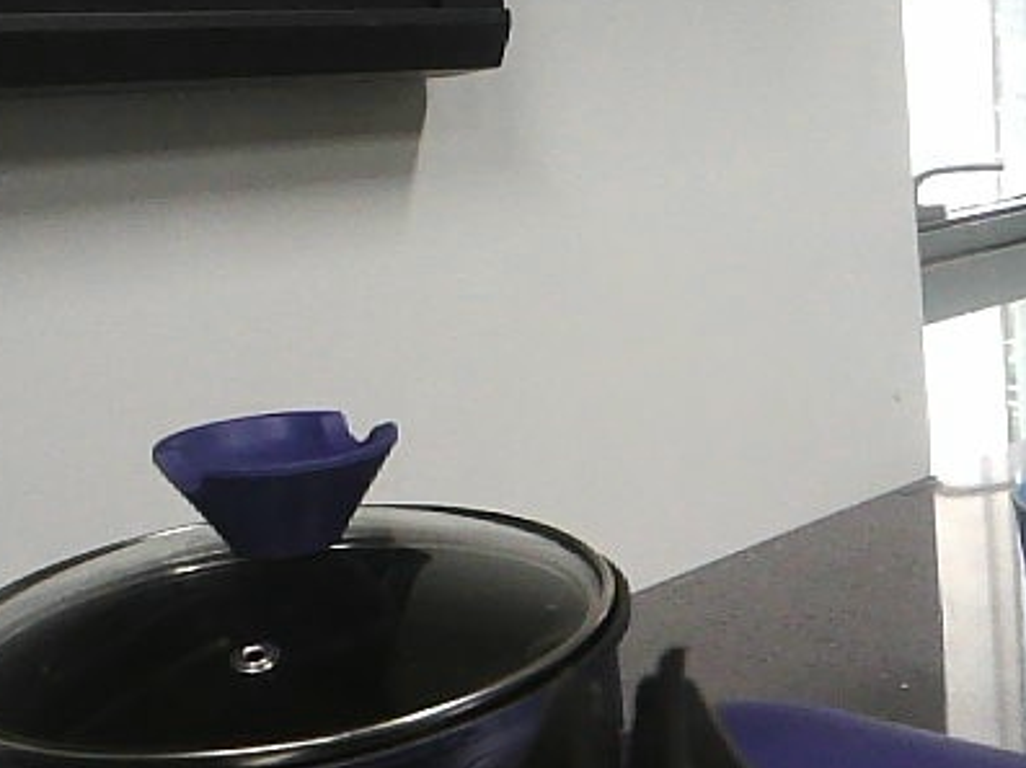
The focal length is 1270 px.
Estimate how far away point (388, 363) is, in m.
0.622
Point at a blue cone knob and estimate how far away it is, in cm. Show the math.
Location: (280, 479)
Opposite edges: (174, 484), (368, 484)
Size in the image = 368 - 174 = 194 px
True size ≈ 4.6 cm
Depth = focal length × true size / size in the image = 1270 × 4.6 / 194 = 30.1 cm
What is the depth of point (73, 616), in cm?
32.1
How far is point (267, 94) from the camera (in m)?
0.568
